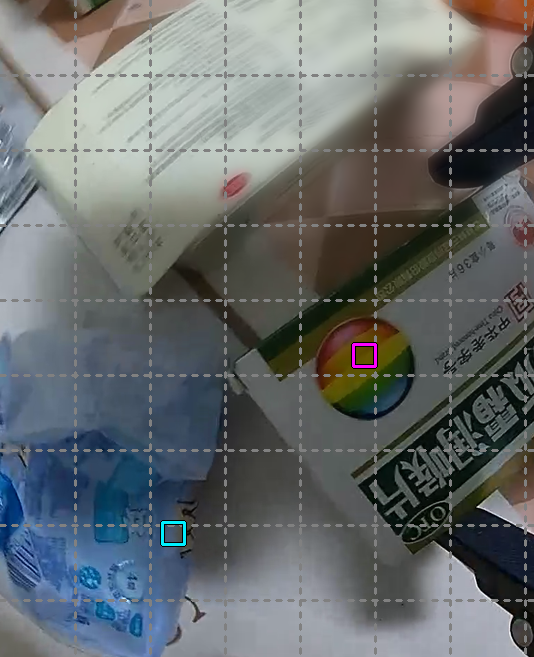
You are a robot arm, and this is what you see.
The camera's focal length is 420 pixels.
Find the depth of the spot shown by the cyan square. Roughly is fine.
9 cm

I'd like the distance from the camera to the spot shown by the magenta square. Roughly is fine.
9 cm

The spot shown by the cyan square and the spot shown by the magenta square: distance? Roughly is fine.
6 cm

